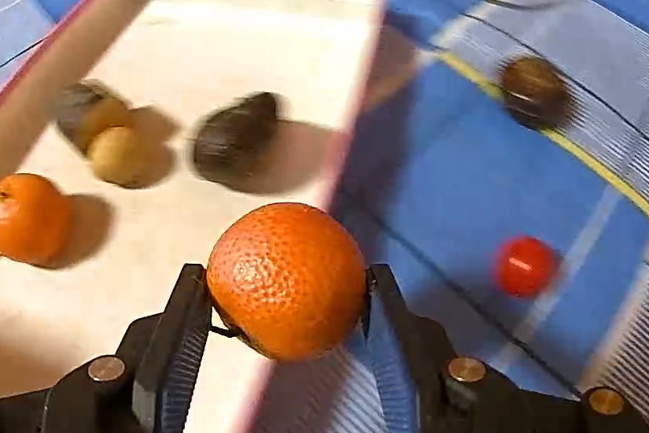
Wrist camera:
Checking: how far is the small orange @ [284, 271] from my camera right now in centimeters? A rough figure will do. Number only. 10
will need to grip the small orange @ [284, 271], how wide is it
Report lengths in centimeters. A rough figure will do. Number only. 4
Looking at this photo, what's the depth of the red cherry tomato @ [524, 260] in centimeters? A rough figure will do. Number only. 17
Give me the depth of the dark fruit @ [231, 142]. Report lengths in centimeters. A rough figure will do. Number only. 20
